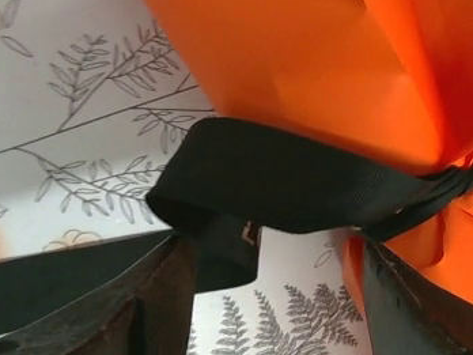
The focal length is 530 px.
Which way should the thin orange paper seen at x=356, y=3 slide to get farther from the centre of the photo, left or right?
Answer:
right
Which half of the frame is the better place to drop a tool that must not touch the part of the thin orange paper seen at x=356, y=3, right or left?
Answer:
left
